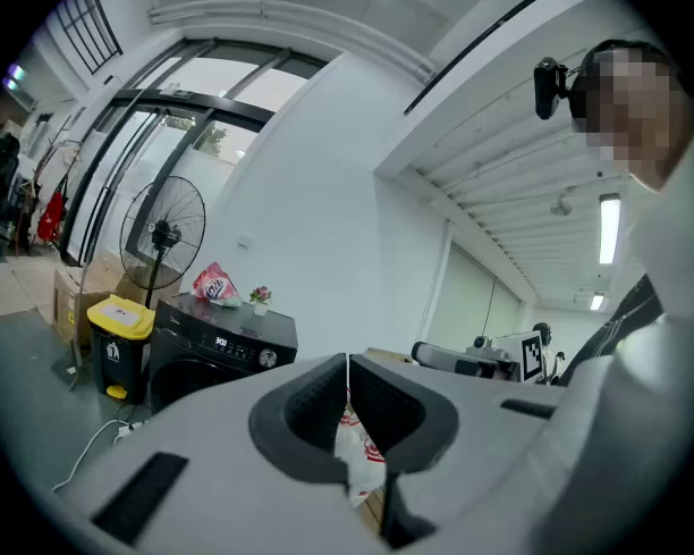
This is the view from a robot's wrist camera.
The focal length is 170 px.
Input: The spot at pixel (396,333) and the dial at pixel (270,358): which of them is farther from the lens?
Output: spot at pixel (396,333)
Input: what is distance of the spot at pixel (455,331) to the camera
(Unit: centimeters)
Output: 237.4
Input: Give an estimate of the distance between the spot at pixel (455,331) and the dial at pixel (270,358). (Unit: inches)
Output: 107.5
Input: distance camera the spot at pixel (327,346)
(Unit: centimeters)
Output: 151.0
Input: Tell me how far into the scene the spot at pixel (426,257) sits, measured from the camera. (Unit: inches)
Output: 75.6
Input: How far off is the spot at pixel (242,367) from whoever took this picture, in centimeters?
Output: 54.7
